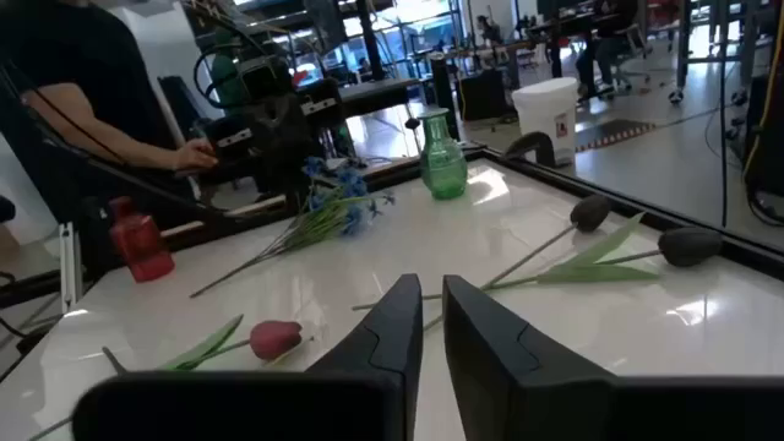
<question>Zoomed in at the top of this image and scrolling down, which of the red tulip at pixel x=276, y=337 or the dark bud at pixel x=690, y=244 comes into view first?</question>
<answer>The dark bud.</answer>
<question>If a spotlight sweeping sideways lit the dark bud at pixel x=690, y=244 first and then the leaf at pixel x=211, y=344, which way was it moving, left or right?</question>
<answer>Left.</answer>
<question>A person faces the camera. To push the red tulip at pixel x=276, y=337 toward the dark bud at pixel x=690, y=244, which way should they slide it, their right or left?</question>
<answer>Left.</answer>
